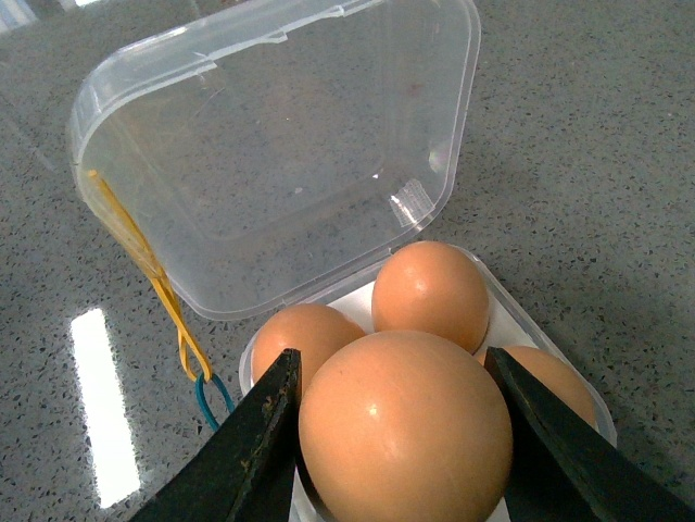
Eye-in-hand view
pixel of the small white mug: No small white mug in this image.
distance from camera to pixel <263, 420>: 7.4 centimetres.
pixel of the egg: <404, 430>
